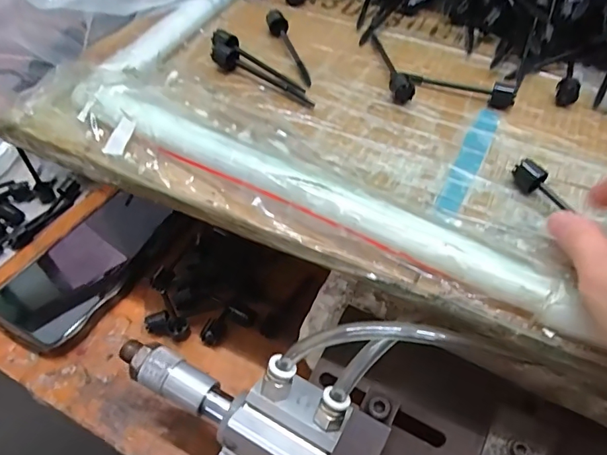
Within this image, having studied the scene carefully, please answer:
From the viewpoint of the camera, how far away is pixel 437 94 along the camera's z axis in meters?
0.330

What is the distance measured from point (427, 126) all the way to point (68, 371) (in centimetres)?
30.5

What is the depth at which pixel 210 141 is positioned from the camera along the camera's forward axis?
275 millimetres

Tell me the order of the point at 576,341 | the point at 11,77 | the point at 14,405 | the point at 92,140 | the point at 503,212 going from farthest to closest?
the point at 14,405 > the point at 11,77 > the point at 92,140 > the point at 503,212 > the point at 576,341

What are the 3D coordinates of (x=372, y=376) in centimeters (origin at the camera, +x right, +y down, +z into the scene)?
(4.2, 9.1, 28.0)

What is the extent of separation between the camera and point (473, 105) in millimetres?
322

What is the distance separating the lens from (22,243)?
0.409m

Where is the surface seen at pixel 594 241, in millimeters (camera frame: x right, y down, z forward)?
(130, 6, 200)

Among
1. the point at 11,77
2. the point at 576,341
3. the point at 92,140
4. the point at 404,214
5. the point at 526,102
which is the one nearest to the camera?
the point at 576,341

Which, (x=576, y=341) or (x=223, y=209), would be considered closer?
(x=576, y=341)

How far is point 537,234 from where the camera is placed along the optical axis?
0.809 feet

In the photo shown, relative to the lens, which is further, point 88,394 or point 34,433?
point 34,433

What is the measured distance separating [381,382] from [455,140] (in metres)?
0.160

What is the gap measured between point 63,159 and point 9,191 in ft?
0.594

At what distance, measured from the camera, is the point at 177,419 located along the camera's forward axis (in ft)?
1.045

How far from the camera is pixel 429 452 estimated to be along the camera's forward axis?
265mm

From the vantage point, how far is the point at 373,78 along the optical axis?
33.9 centimetres

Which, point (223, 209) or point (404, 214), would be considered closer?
point (404, 214)

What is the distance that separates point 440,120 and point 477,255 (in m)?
0.127

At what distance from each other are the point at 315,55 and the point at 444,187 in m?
0.157

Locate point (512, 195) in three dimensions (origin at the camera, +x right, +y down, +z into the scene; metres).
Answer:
(0.124, -0.019, 0.269)

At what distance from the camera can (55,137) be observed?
0.977 feet

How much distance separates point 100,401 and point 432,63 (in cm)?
34.5
